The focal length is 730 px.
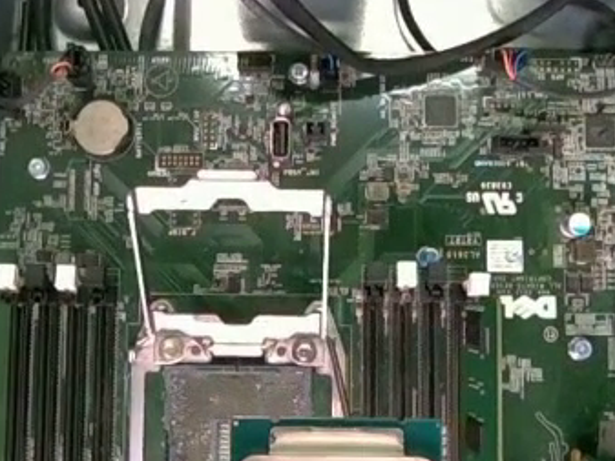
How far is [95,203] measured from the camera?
0.854 ft

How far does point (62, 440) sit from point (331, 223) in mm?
121

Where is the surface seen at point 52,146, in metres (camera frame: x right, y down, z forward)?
(-0.093, -0.031, 0.262)

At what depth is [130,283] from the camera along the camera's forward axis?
0.258 meters

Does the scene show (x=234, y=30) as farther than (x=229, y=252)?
Yes

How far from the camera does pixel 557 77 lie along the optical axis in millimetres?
266

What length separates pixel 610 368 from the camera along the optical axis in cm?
25.7

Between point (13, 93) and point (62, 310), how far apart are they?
8.1 centimetres

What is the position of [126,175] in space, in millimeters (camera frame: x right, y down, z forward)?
(-66, -20, 261)

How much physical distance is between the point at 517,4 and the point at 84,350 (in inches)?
8.20

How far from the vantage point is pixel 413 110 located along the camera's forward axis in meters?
0.265

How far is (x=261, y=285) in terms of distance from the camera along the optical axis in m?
0.259

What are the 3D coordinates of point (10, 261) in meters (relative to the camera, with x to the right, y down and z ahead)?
(-0.107, 0.011, 0.258)

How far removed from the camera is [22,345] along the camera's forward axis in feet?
0.826

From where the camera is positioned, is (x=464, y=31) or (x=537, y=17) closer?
(x=537, y=17)

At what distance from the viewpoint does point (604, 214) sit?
262 mm

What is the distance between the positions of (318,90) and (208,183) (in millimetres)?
52

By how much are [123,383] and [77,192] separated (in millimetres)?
71

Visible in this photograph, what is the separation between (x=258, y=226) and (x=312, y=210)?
2.0 centimetres

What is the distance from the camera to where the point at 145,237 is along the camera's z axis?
0.260 m

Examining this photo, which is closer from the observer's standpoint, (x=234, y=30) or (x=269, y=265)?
(x=269, y=265)
